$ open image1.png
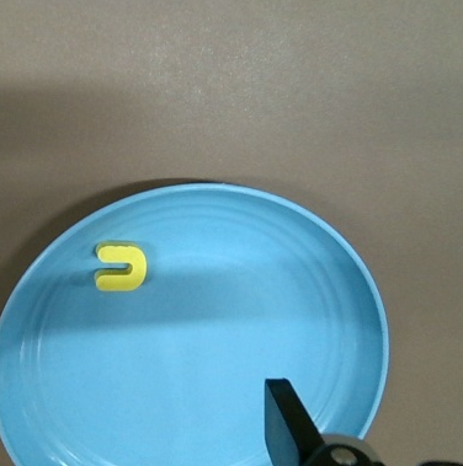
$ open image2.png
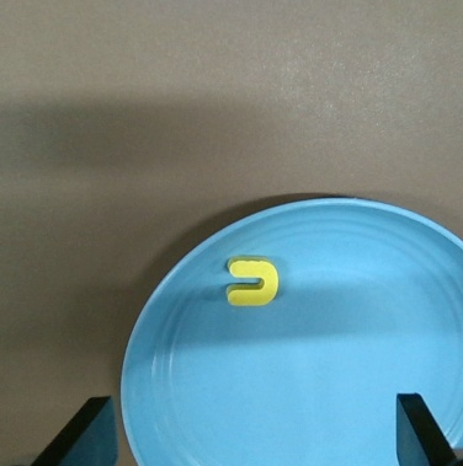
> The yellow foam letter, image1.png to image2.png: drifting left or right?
right
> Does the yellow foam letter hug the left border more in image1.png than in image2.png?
yes
